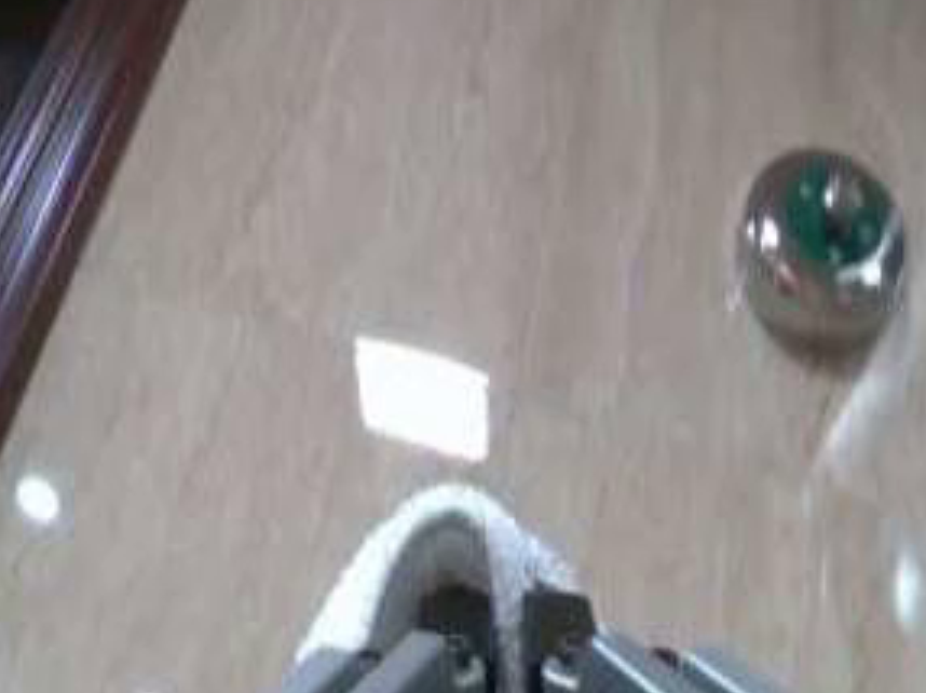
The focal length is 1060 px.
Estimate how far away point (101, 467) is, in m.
0.525
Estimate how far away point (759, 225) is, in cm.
57.3
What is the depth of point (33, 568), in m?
0.500
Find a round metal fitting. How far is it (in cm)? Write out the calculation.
Pixel: (820, 228)
Edges: (739, 249), (904, 249)
Size in the image = 904 - 739 = 165 px
True size ≈ 8.6 cm
Distance from the camera = focal length * true size / size in the image = 1060 * 8.6 / 165 = 55.2 cm
